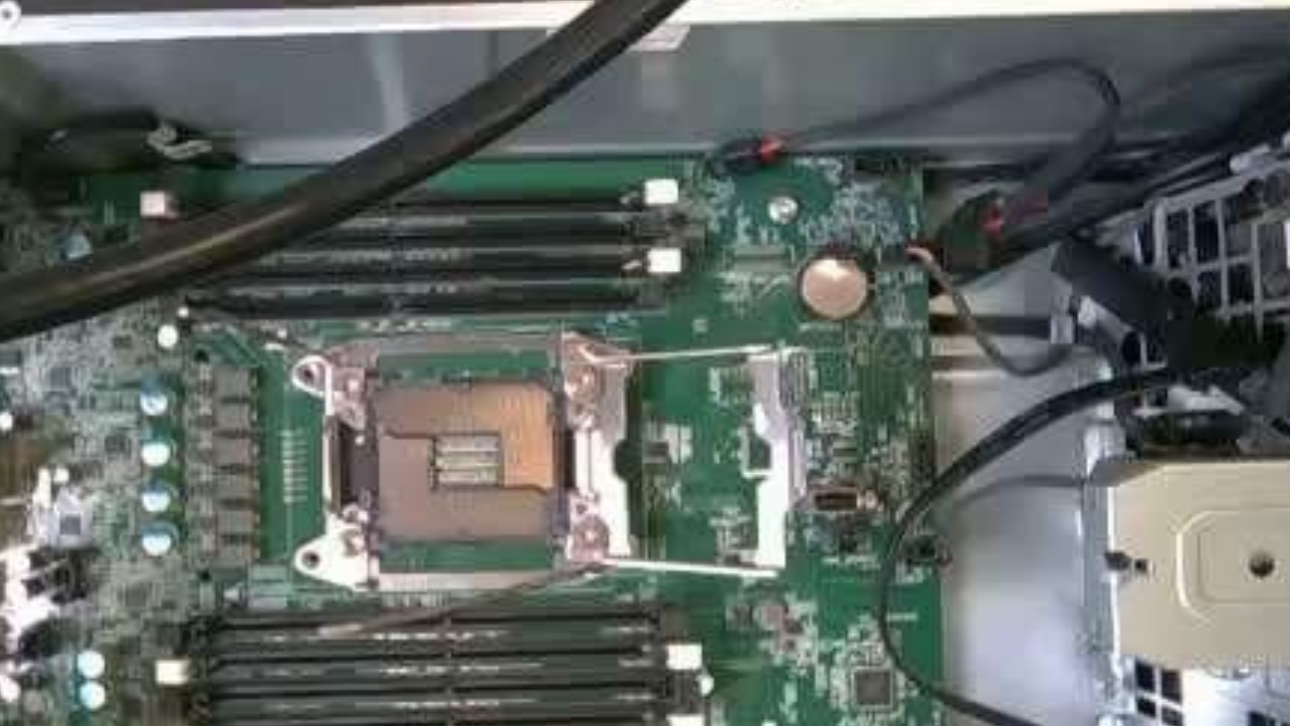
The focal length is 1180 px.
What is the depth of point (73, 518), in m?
0.356
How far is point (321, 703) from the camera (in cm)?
35.3
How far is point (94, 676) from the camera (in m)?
0.348
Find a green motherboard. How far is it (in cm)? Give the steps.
Position in the image: (497, 488)
Endpoints: (57, 612), (876, 550)
Size in the image = sqrt((876 - 57)**2 + (612 - 550)**2) = 821 px
Physical size ~ 25.0 cm
Distance = focal length * physical size / size in the image = 1180 * 25.0 / 821 = 35.9 cm
